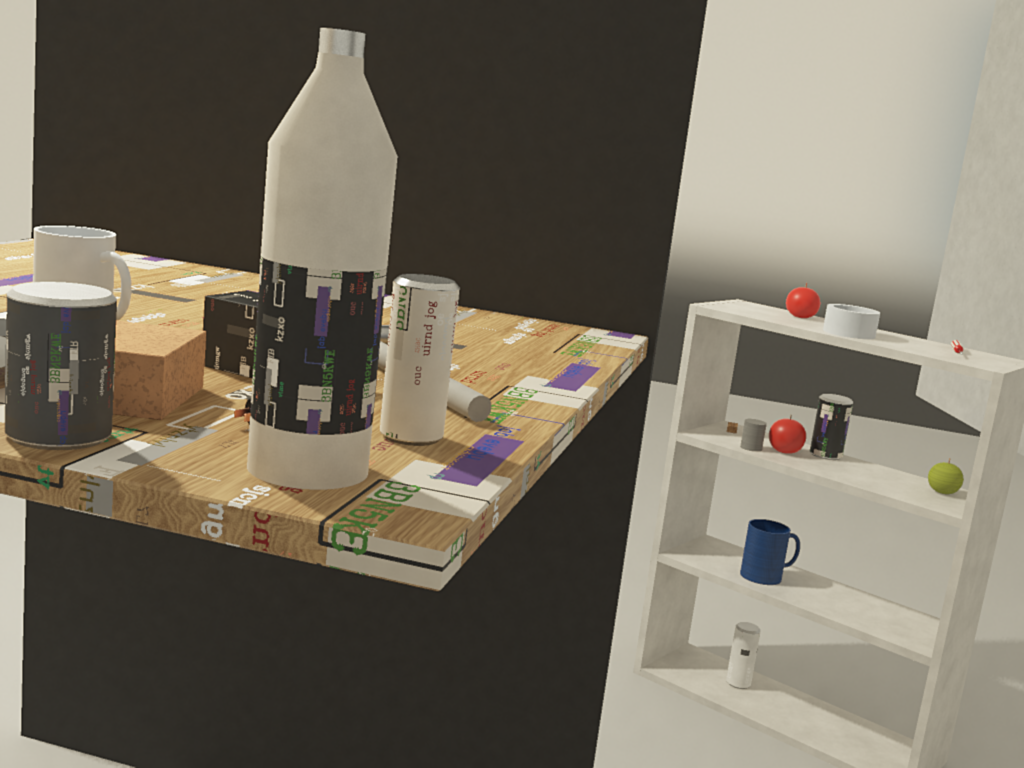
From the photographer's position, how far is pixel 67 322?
0.791 meters

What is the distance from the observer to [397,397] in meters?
0.917

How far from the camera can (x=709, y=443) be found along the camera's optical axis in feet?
7.538

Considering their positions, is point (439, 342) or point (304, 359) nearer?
point (304, 359)

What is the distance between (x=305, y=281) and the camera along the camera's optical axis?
2.502 ft

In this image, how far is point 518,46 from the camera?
1.527m

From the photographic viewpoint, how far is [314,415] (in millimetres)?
784

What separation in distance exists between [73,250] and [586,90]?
710 millimetres

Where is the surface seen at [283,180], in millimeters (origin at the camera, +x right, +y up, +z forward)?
(-152, 135, 756)

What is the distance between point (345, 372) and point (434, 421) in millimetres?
156

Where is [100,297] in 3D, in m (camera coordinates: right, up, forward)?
(-0.293, 0.062, 0.810)

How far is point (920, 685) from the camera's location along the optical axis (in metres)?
2.580

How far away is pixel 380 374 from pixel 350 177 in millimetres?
427

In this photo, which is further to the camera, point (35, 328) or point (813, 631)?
point (813, 631)

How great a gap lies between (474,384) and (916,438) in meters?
4.169

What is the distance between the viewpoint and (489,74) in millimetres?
1544

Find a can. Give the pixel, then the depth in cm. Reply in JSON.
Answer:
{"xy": [59, 365], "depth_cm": 79.6}

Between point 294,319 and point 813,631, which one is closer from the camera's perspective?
point 294,319
